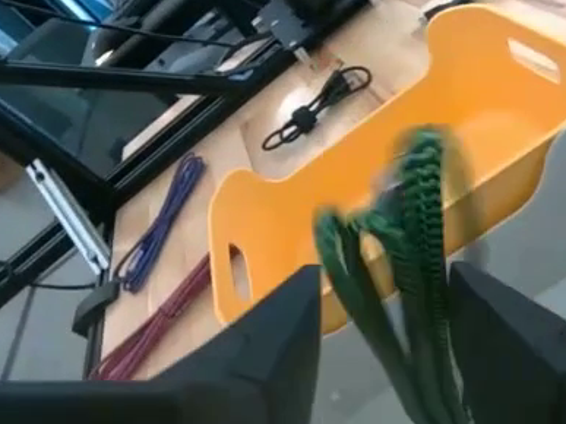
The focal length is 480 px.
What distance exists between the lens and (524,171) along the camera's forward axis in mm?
177

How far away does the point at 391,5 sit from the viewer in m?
0.51

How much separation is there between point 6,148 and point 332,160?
1.365 feet

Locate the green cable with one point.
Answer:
(408,265)

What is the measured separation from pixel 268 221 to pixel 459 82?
0.16 metres

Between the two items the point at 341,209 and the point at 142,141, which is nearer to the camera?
the point at 341,209

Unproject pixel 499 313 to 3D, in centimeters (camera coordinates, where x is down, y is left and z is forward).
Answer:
(1.7, -3.6, 7.5)

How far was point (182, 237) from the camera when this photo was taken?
47.8 cm

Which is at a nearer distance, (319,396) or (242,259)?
(319,396)

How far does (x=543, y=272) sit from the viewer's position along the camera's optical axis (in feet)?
0.67

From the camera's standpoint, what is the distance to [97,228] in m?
0.59

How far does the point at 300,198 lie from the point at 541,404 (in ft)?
0.88

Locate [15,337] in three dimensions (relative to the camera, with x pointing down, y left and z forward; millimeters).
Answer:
(680, 1444, 2773)

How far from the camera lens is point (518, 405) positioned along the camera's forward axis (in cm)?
6.9

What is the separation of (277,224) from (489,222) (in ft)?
0.54

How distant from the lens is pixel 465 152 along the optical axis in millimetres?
295

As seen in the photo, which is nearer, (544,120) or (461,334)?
(461,334)

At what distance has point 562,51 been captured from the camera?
200 millimetres
